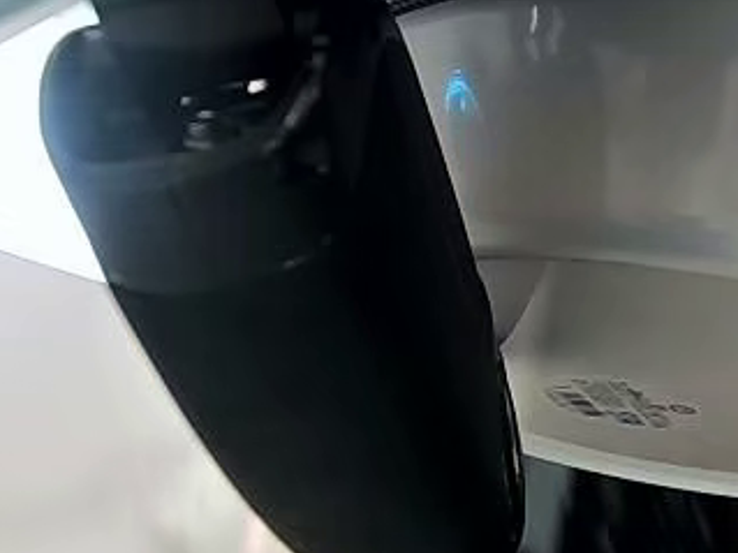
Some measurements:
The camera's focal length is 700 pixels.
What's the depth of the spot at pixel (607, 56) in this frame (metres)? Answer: Approx. 0.08 metres
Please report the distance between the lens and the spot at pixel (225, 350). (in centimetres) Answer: Approx. 7 centimetres
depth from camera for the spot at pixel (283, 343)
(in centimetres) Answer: Approx. 7 centimetres
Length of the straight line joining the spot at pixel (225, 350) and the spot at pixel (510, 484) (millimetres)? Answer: Approx. 45 millimetres
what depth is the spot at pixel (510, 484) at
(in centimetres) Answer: Approx. 9 centimetres
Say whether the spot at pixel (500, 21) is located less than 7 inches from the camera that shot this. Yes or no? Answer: Yes
